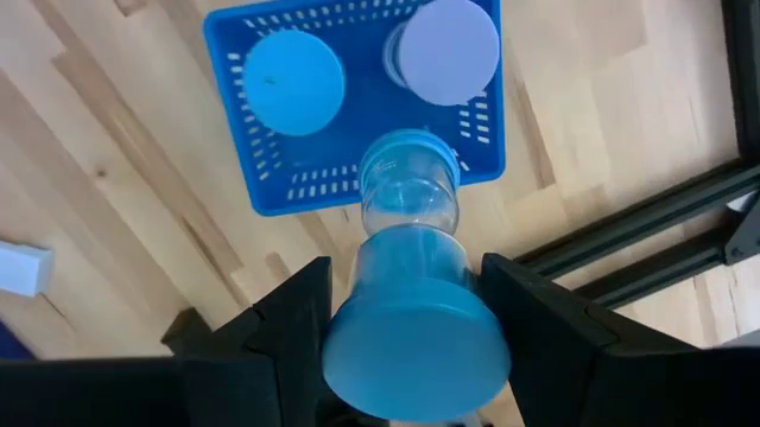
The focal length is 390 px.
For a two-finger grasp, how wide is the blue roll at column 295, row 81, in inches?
2.0 in
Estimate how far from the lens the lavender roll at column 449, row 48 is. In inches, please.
7.3 in
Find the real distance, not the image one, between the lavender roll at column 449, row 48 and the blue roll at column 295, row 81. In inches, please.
3.0 in
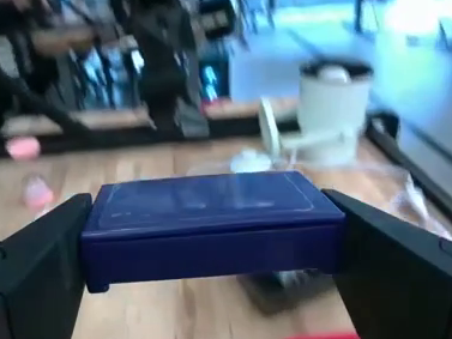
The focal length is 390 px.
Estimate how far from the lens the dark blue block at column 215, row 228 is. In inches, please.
3.5 in
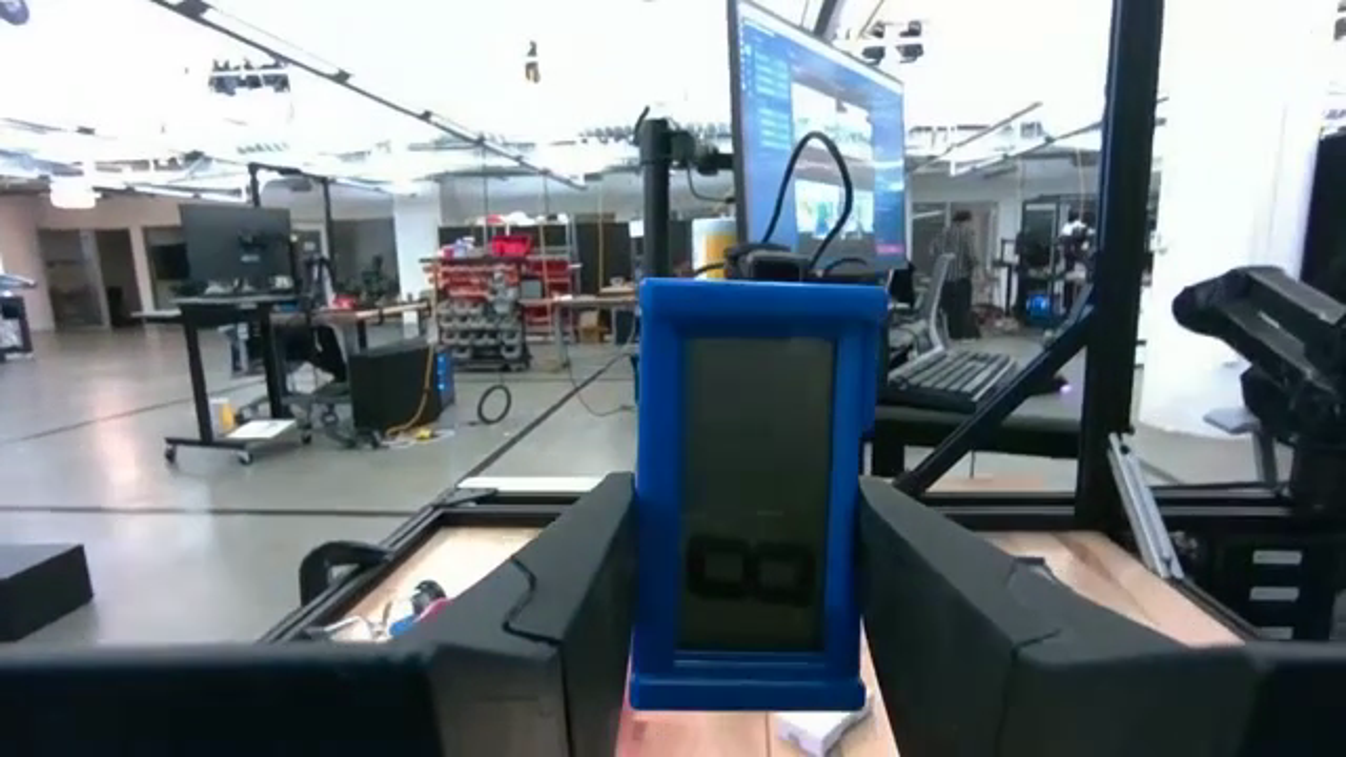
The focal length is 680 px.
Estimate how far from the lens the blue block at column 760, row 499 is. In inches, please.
3.8 in
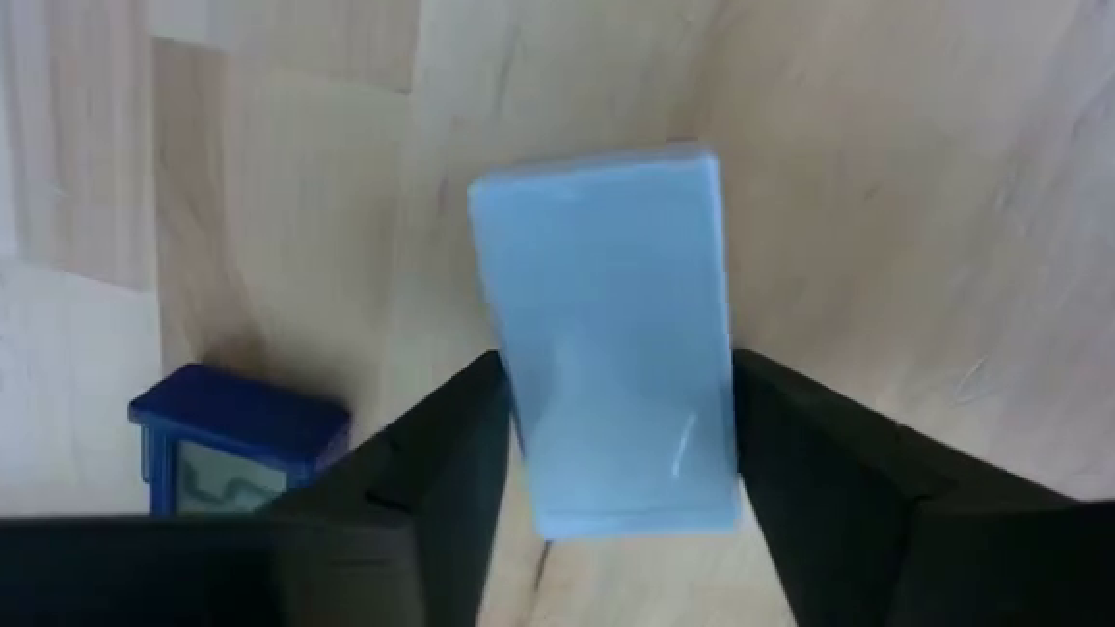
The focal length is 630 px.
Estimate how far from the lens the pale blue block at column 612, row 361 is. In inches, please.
3.7 in
